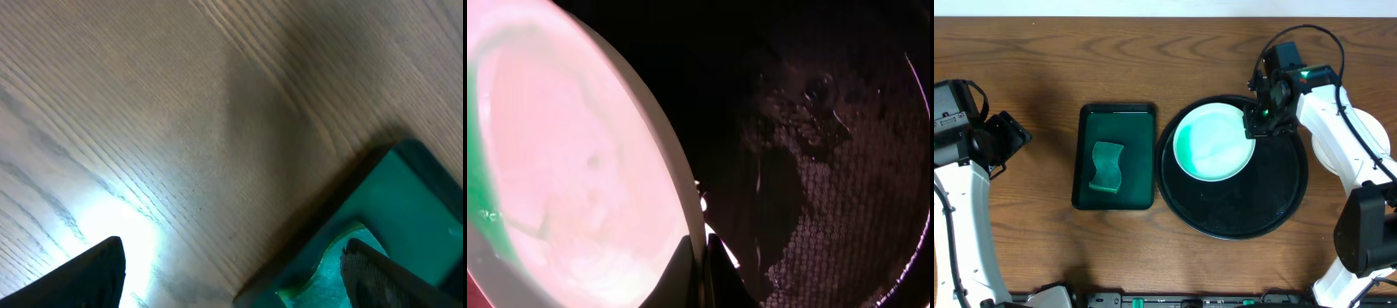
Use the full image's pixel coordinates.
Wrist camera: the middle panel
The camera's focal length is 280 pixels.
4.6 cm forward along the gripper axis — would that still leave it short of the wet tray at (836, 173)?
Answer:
yes
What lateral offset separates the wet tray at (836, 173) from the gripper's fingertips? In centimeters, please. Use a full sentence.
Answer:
Compared with the fingertips, the wet tray at (836, 173) sits off to the side by 8.8 cm right.
